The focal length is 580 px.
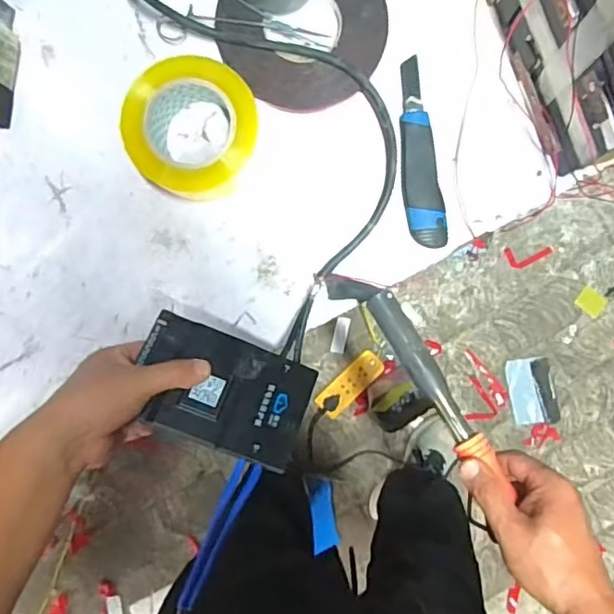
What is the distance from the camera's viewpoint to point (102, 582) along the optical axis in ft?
4.40

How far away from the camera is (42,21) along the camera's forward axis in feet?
2.02

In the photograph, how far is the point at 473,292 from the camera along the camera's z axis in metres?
1.31

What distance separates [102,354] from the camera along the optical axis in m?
0.53

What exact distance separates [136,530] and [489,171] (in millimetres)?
1148

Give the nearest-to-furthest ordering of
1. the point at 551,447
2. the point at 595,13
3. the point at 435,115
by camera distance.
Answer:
the point at 595,13 < the point at 435,115 < the point at 551,447

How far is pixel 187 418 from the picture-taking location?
0.52 metres

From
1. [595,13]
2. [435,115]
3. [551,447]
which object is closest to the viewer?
[595,13]

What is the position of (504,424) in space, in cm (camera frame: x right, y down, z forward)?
(45.0, 26.8, 128.6)

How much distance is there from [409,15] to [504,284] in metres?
0.84

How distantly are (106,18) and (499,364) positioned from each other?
104.5 centimetres

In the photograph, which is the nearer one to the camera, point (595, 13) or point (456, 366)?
point (595, 13)

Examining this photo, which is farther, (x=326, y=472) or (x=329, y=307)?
(x=326, y=472)

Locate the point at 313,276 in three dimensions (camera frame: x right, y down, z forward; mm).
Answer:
(8, -32, 591)

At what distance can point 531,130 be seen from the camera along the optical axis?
0.58 metres

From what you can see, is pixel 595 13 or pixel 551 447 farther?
pixel 551 447

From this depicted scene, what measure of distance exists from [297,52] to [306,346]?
0.81 meters

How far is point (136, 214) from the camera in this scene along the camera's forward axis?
1.988ft

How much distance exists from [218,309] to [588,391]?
3.370 ft

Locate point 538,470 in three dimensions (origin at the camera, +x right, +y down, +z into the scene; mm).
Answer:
(191, 134, 464)

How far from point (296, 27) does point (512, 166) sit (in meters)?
0.27

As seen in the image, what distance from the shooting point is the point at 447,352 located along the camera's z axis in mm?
1298

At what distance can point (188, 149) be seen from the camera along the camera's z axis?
0.60 meters
